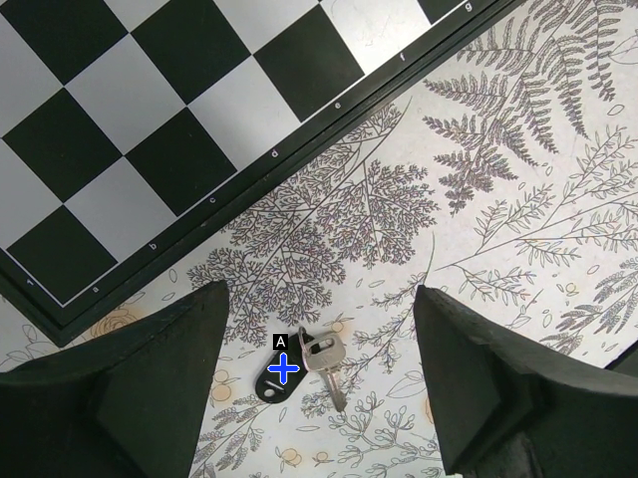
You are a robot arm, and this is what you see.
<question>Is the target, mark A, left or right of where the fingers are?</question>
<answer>Looks like left.</answer>
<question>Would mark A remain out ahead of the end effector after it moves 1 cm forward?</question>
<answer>Yes.</answer>
